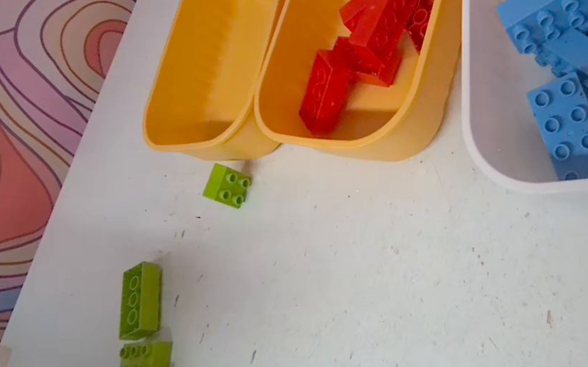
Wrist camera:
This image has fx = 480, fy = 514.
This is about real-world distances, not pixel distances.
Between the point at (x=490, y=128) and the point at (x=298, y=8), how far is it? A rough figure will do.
22cm.

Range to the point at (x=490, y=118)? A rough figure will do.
29cm.

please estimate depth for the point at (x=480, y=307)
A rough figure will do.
30cm.

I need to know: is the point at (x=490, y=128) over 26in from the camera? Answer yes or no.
No.

